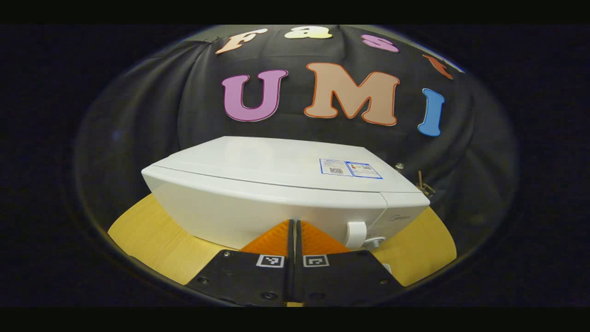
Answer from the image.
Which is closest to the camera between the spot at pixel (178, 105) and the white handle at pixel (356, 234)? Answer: The white handle at pixel (356, 234) is nearer the lens.
